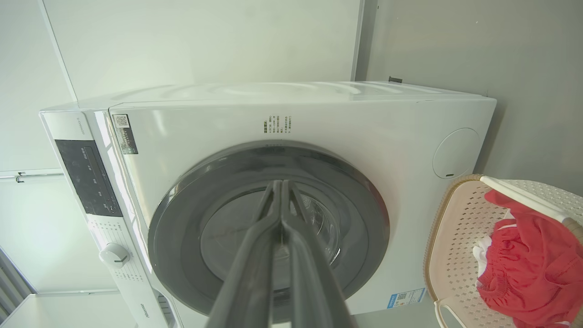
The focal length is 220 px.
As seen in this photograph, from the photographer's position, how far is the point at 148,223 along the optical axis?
0.458 m

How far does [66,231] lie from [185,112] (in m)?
1.261

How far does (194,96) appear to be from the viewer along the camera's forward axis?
447mm

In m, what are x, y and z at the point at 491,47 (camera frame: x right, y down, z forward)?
(0.424, -0.287, 0.456)

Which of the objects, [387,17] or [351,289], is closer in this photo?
[351,289]

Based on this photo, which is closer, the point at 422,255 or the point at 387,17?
the point at 422,255

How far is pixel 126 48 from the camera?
855mm

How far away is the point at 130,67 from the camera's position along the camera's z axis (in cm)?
88.7

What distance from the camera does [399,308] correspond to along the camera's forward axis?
795 millimetres

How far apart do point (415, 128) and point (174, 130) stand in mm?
438

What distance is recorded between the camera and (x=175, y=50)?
2.903ft

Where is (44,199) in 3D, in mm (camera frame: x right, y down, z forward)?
(-1166, 82, 999)

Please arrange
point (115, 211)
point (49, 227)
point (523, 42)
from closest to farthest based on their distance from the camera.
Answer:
point (523, 42) → point (115, 211) → point (49, 227)

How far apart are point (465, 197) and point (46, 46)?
57.15 inches

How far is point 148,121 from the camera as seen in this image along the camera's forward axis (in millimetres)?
366

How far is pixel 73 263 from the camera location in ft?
3.842

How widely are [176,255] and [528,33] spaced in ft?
2.615

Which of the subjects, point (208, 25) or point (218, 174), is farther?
point (208, 25)

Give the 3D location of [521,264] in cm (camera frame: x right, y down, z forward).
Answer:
(40.7, 14.7, 37.9)

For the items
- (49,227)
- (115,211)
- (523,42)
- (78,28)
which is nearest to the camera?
(523,42)

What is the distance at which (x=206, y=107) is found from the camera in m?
0.370

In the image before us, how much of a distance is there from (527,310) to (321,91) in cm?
57.7

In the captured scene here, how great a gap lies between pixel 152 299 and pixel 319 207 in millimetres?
511
